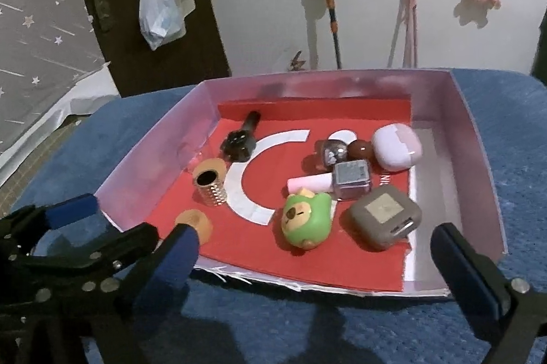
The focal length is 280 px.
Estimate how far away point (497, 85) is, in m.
0.373
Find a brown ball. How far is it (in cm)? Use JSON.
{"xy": [360, 150], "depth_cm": 26.7}
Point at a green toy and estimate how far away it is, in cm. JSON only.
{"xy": [306, 212], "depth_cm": 20.3}
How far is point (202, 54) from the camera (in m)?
1.360
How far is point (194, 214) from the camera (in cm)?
23.3
